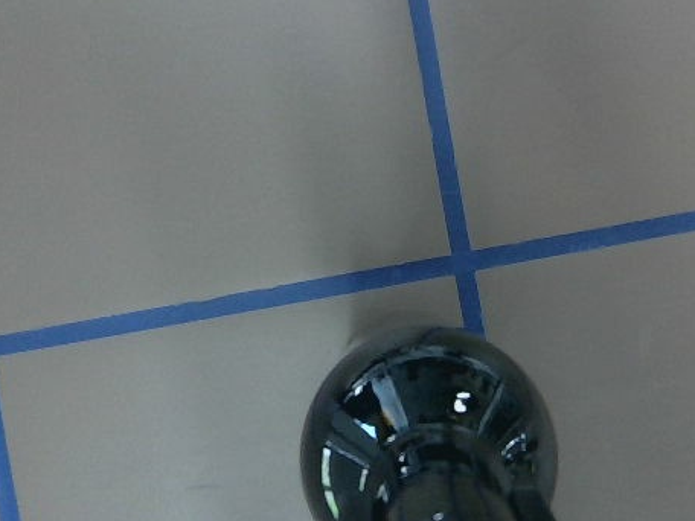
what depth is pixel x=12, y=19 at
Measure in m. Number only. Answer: 0.356
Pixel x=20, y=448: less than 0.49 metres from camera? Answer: Yes
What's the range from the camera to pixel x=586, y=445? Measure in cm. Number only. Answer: 34.3
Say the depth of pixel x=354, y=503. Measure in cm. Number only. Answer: 15.1
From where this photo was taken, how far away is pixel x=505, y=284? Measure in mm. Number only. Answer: 346
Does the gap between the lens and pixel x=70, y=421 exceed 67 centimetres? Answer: No
